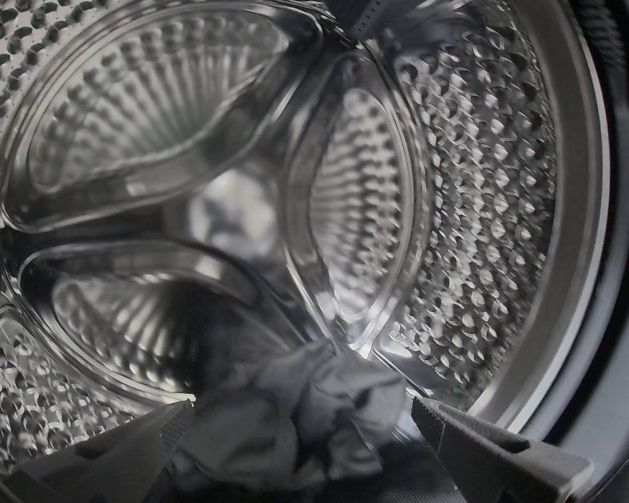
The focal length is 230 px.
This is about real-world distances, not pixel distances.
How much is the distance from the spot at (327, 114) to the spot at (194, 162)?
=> I get 13.7cm.
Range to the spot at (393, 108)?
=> The depth is 26.7cm.
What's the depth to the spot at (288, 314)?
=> Approximately 25.0cm.
